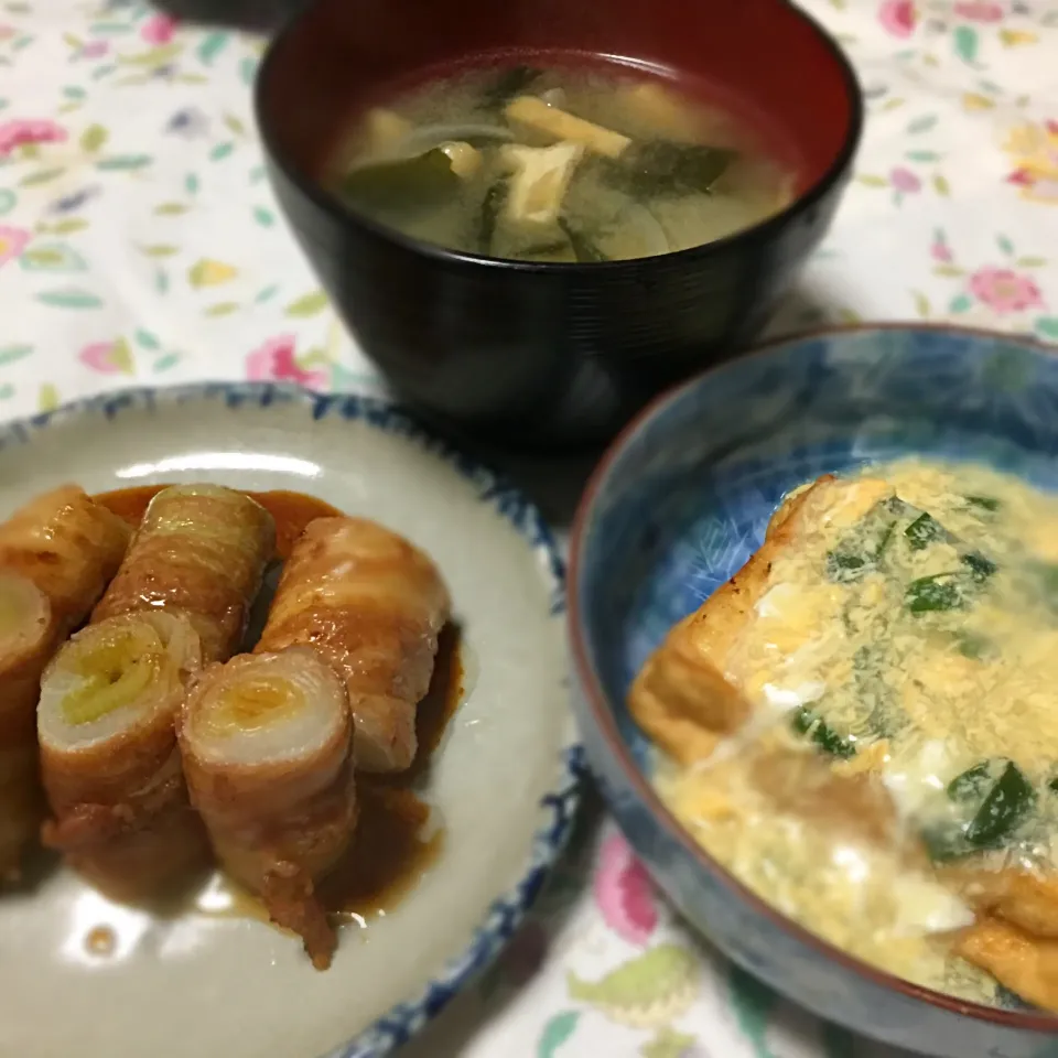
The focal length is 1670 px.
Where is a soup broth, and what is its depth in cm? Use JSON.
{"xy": [558, 166], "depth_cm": 31.4}
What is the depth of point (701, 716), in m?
0.261
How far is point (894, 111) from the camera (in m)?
0.431
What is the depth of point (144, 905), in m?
0.262
